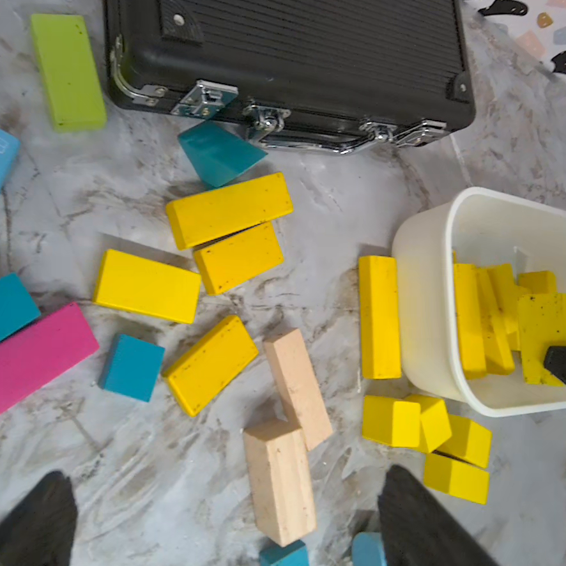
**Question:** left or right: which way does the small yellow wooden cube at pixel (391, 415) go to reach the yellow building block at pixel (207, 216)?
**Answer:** left

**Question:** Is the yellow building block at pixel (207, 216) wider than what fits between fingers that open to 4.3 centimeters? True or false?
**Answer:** false

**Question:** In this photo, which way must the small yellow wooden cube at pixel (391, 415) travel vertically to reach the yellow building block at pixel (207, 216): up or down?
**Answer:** up

